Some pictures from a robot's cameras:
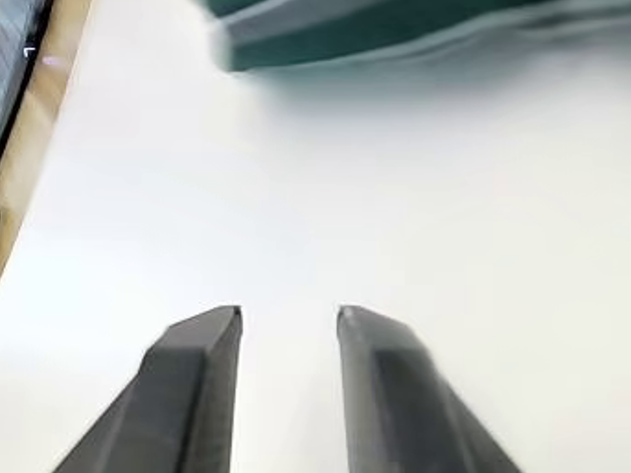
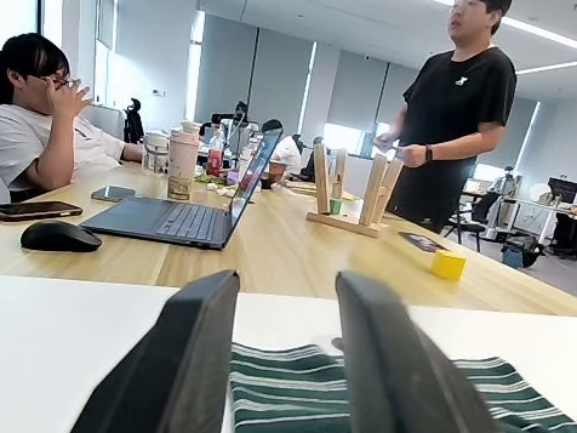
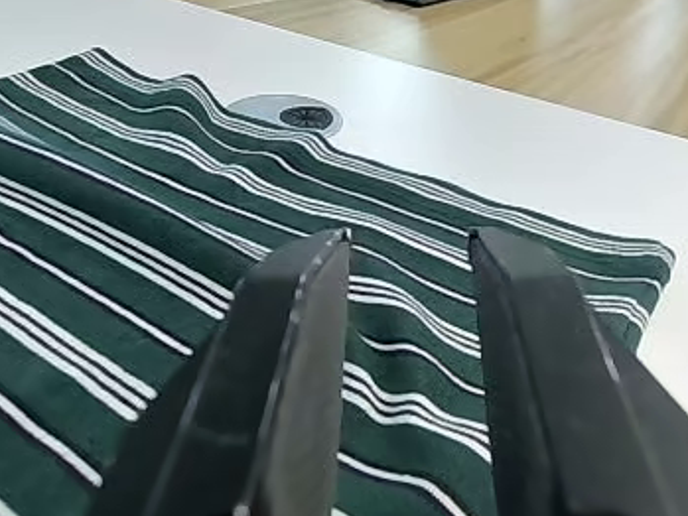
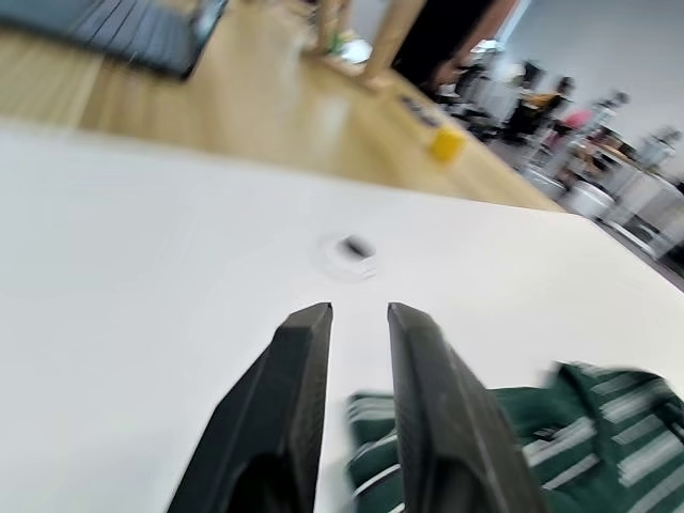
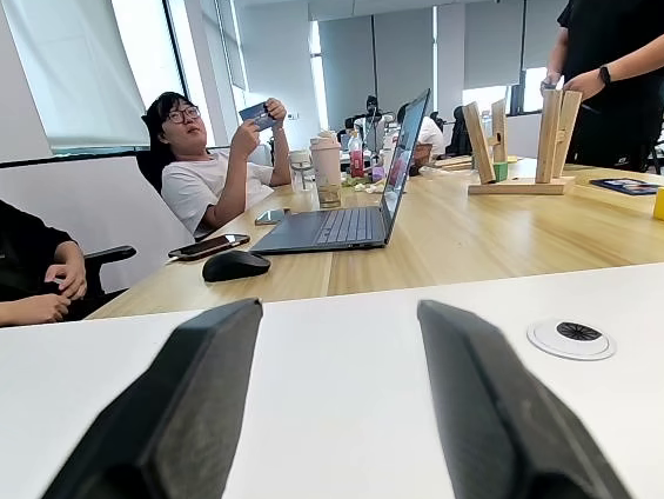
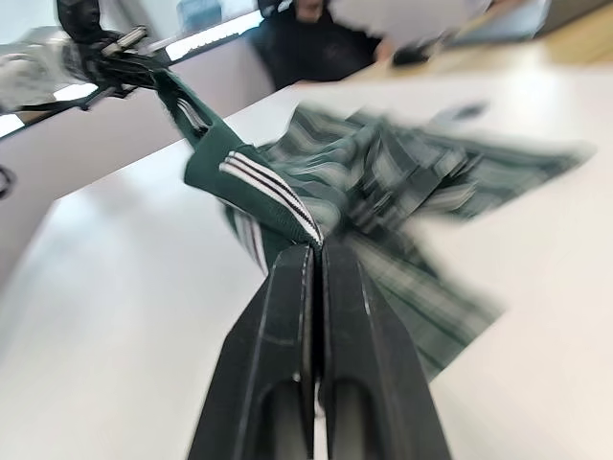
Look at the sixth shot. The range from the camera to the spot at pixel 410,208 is 223 mm.
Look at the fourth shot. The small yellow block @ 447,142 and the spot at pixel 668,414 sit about 489 mm from each other.
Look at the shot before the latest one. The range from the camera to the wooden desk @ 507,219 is 588 mm.
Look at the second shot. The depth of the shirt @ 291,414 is 244 mm.
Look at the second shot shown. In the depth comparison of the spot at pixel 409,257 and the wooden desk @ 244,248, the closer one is the wooden desk @ 244,248.
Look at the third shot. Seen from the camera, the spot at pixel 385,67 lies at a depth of 388 mm.
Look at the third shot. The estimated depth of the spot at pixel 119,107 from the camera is 284 mm.
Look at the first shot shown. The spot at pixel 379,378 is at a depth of 71 mm.
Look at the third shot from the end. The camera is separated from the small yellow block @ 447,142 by 583 mm.
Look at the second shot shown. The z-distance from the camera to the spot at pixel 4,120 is 1006 mm.
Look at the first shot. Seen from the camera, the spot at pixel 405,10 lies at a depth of 120 mm.
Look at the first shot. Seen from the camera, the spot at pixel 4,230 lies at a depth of 434 mm.
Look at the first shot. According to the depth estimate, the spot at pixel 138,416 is 63 mm from the camera.
